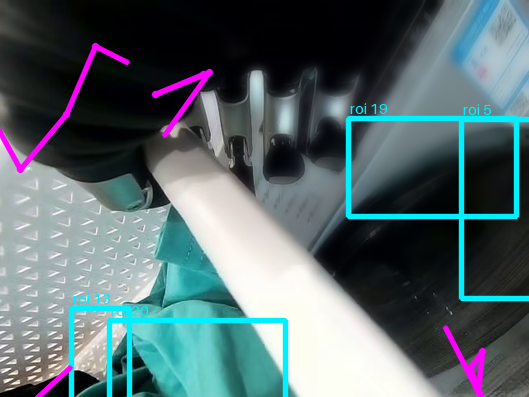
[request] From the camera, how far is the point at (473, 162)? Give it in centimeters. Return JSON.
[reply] {"answer_cm": 27.7}
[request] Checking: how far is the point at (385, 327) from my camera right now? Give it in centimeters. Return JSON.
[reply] {"answer_cm": 41.0}
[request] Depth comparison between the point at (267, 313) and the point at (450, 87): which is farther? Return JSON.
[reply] {"answer": "point at (450, 87)"}
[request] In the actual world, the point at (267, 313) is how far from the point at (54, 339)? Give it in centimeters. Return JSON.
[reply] {"answer_cm": 23.4}
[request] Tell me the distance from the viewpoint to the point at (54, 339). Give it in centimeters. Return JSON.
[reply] {"answer_cm": 21.6}
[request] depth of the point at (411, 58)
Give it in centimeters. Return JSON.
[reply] {"answer_cm": 22.8}
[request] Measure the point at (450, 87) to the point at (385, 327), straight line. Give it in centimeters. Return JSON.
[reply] {"answer_cm": 34.4}
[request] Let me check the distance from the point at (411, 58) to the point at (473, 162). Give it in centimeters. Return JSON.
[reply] {"answer_cm": 13.6}
